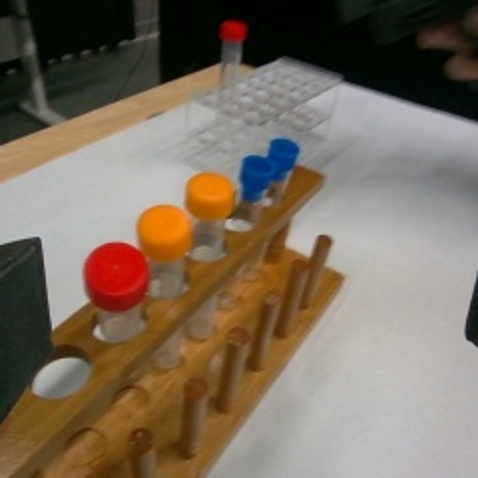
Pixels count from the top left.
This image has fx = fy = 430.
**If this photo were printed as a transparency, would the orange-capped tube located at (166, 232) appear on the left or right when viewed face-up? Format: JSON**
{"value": "left"}

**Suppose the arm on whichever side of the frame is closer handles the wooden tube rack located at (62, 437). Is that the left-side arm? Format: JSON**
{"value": "yes"}

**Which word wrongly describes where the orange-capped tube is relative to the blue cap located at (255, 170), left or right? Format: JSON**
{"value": "right"}

